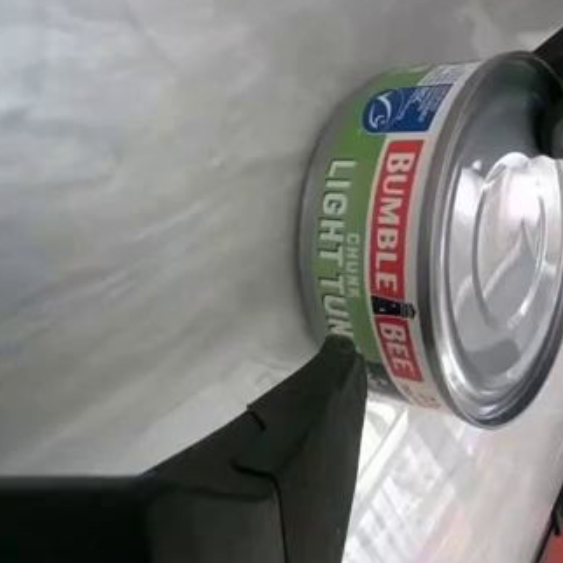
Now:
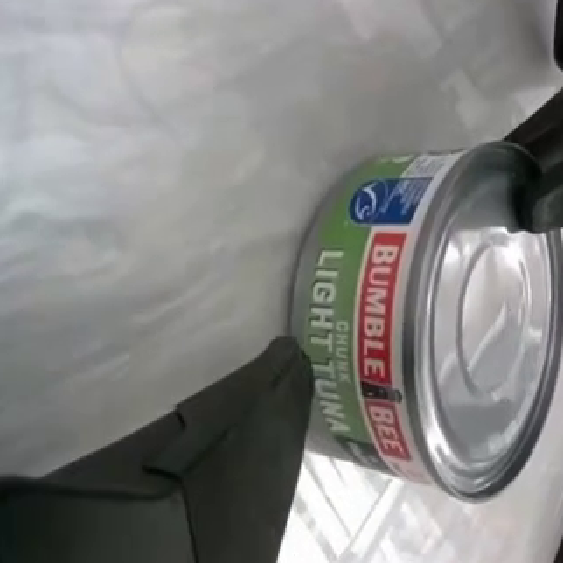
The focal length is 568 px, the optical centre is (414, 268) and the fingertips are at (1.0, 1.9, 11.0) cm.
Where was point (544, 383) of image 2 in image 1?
[558, 314]
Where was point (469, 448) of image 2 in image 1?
[482, 374]
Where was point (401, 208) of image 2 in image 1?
[418, 116]
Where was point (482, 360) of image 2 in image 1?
[498, 286]
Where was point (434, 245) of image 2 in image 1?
[451, 159]
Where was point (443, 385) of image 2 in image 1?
[458, 307]
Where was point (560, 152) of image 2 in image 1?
out of view
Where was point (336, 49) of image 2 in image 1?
out of view
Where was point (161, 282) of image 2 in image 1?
[160, 196]
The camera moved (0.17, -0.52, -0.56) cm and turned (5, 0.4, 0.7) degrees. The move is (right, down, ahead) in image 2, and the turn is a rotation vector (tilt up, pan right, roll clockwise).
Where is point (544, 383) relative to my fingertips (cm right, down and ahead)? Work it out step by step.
In image 1: (558, 314)
Lens distortion: small, but the parallax is too slight for a reliable depth
Depth by eye ~ 15.5 cm
Right of the camera = (x - centre x) * depth / focal length = (544 - 414) * 15.5 / 568 = 3.5 cm
Down from the camera = (y - centre y) * depth / focal length = (383 - 268) * 15.5 / 568 = 3.1 cm
Offset = (right, down, depth) - fingertips = (3.5, 3.1, 15.5) - (1.0, 1.9, 11.0) = (2.5, 1.2, 4.5) cm
Between the fingers? no
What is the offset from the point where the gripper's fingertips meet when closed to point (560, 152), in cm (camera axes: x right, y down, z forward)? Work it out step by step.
In image 1: out of view, so can't triangulate
Depth by eye ~ 14.9 cm
Right of the camera = (x - centre x) * depth / focal length = (560 - 414) * 14.9 / 568 = 3.8 cm
Down from the camera = (y - centre y) * depth / focal length = (152 - 268) * 14.9 / 568 = -3.0 cm
Offset = (right, down, depth) - fingertips = (3.8, -3.0, 14.9) - (1.0, 1.9, 11.0) = (2.8, -4.9, 3.9) cm
Between the fingers? no
